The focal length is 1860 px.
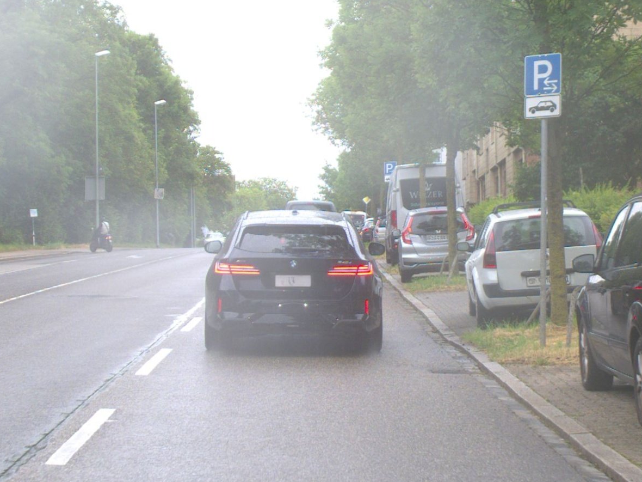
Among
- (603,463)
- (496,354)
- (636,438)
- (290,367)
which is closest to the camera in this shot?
(603,463)

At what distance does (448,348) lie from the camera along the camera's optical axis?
20726 mm

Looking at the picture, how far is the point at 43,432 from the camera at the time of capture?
12785mm

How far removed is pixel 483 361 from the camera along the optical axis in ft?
62.6

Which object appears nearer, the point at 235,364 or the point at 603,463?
the point at 603,463

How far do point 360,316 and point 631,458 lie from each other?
743 cm

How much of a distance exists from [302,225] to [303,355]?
51.2 inches

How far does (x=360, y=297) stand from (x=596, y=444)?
6.65 metres

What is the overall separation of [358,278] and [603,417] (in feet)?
17.3

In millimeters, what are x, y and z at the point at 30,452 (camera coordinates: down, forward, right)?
(1294, 11492, -1795)

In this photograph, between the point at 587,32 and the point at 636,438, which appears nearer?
the point at 636,438

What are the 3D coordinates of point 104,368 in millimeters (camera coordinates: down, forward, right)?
(1203, 17663, -2058)

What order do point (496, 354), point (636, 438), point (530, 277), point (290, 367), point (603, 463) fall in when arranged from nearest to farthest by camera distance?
point (603, 463), point (636, 438), point (290, 367), point (496, 354), point (530, 277)

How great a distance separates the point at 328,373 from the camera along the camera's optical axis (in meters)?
18.1

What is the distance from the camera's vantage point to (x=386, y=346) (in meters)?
18.8

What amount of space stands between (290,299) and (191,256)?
1.08 meters

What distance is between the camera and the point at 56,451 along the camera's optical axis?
38.6ft

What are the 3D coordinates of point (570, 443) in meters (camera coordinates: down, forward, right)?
(1.35, 12.56, 1.68)

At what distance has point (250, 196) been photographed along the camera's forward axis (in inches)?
739

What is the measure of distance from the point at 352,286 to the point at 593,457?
6.95m

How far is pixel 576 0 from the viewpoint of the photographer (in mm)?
19605

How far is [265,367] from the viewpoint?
60.1 ft
